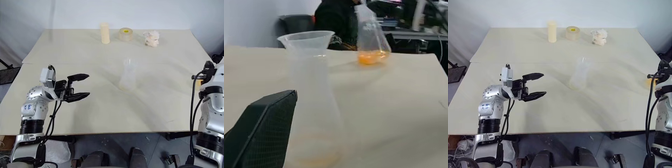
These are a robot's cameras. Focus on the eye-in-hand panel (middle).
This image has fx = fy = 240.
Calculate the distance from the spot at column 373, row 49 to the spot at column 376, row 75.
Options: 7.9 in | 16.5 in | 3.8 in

3.8 in

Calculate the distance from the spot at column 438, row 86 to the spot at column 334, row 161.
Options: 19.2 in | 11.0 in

11.0 in

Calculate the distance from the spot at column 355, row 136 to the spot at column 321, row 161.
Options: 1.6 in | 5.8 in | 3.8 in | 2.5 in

2.5 in

